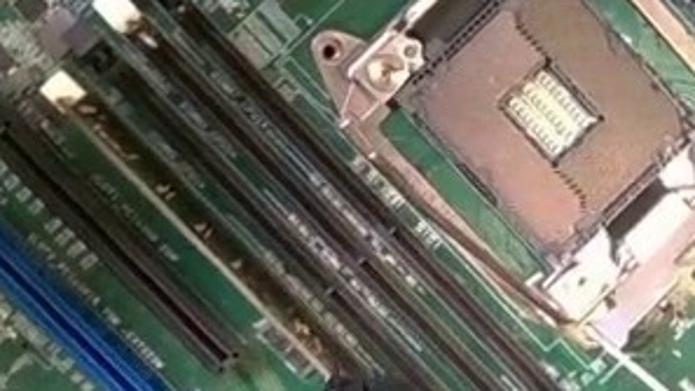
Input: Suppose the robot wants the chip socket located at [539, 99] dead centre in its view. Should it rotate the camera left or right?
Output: right
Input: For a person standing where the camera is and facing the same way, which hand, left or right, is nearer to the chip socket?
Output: right
